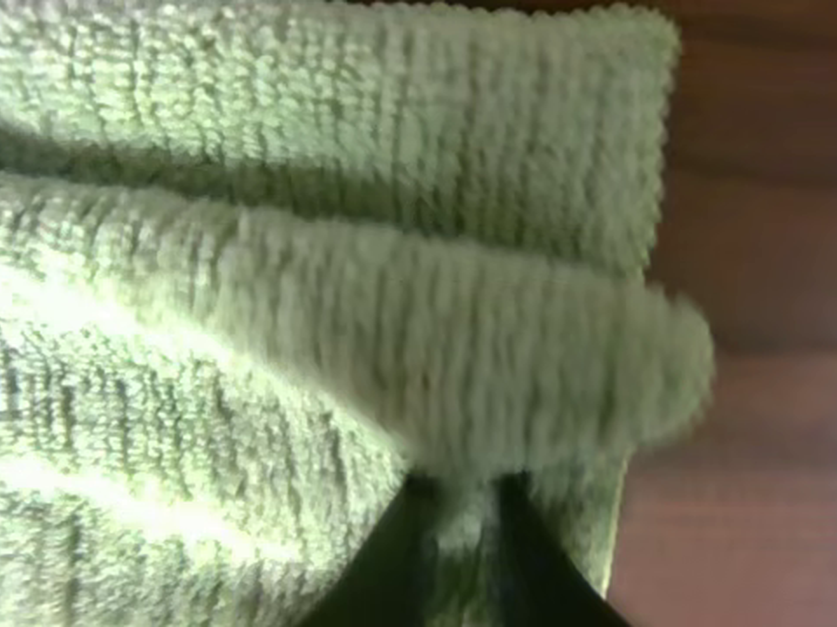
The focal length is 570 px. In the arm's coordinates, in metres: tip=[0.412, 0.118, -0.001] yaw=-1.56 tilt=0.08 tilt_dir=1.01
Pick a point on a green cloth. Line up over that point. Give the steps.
Green cloth: pixel (278, 216)
Spot straight below the gripper: (452, 518)
Gap right in the picture ≈ -0.025 m
Gap up in the picture ≈ 0.049 m
Picture right, in the arm's axes = (cos(yaw), sin(yaw)) = (cos(-1.56), sin(-1.56)) = (0.011, -1.000)
Picture up, in the arm's axes = (-sin(yaw), cos(yaw)) = (1.000, 0.011)
Move = gap right × picture right + gap up × picture up = -0.025 × (0.011, -1.000) + 0.049 × (1.000, 0.011) = (0.049, 0.026) m
New position = tip + move = (0.412, 0.118) + (0.049, 0.026) = (0.461, 0.144) m
Length of the move = √(0.049² + 0.026²) = 0.055 m
Lined up before moving (within 0.02 m)? 0.055 ≥ 0.02, so no
